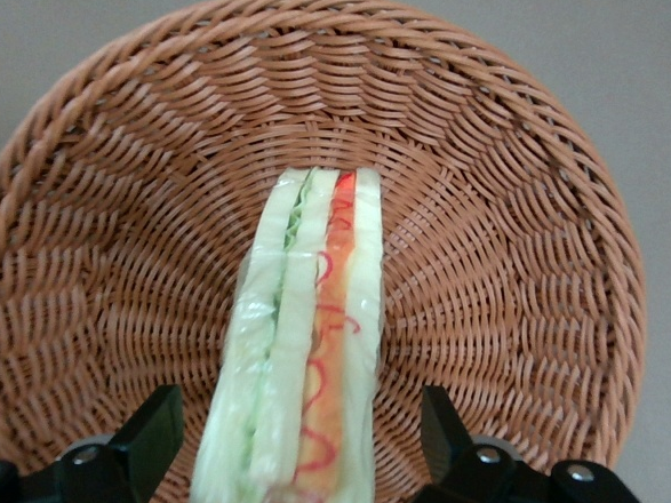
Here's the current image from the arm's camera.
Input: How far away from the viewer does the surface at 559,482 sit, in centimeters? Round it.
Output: In camera coordinates, the surface at 559,482 has a depth of 9 centimeters.
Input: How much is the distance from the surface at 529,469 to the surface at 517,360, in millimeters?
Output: The surface at 517,360 lies at a distance from the surface at 529,469 of about 130 millimeters.
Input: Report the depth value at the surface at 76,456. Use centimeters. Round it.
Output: In camera coordinates, the surface at 76,456 has a depth of 10 centimeters.
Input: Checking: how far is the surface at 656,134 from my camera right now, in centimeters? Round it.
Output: Measured from the camera, the surface at 656,134 is 23 centimeters away.
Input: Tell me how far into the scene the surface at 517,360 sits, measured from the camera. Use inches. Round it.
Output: Relative to the camera, the surface at 517,360 sits at a depth of 9 inches.
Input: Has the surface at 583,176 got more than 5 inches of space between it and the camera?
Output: yes
